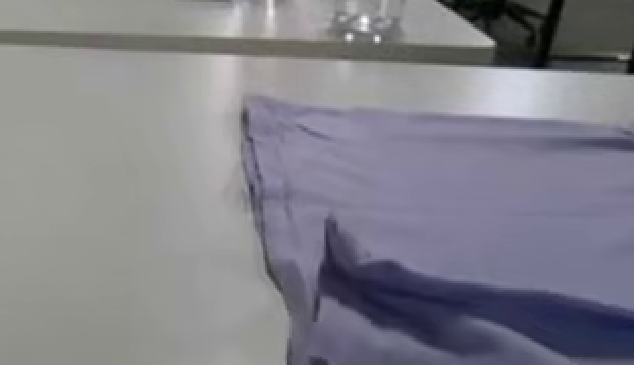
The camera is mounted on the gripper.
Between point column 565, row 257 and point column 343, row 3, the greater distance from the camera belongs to point column 343, row 3.
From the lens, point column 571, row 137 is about 47 cm away.
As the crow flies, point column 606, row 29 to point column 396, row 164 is 413 cm.
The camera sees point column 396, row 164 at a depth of 42 cm.
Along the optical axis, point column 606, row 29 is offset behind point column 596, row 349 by 386 cm.
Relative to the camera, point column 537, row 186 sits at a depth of 41 cm.
